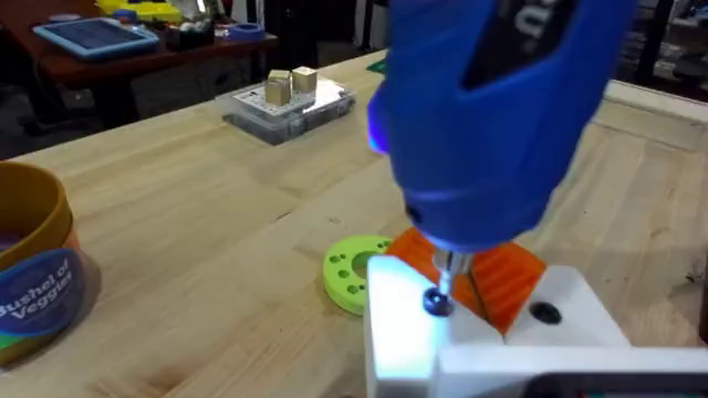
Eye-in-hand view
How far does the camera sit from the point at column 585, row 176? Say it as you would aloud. five hundred sixty-three millimetres
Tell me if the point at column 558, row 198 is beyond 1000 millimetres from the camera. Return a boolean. false
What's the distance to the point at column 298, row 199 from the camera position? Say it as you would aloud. four hundred sixty-eight millimetres
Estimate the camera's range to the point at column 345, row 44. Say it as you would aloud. two thousand seven hundred twelve millimetres
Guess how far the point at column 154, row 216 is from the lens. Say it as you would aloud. four hundred twenty-four millimetres
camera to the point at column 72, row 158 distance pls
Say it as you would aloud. four hundred ninety-six millimetres
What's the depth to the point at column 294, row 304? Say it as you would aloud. three hundred forty-six millimetres
